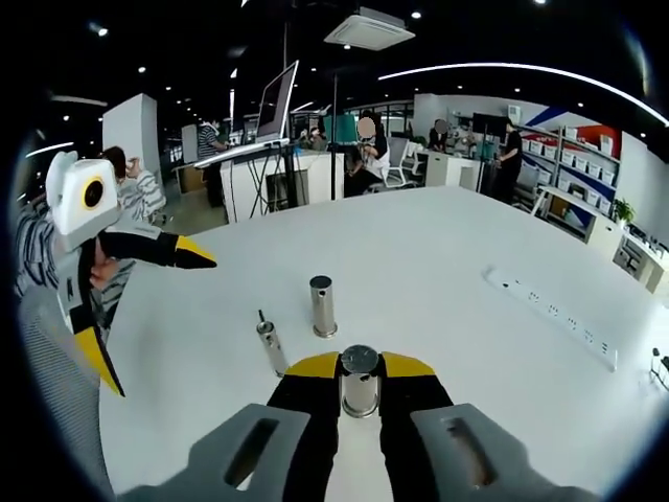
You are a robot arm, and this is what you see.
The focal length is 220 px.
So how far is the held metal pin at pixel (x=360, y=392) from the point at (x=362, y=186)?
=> approximately 2.38 metres
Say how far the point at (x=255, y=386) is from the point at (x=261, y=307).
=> approximately 0.10 metres
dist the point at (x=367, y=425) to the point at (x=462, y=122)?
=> approximately 5.29 metres
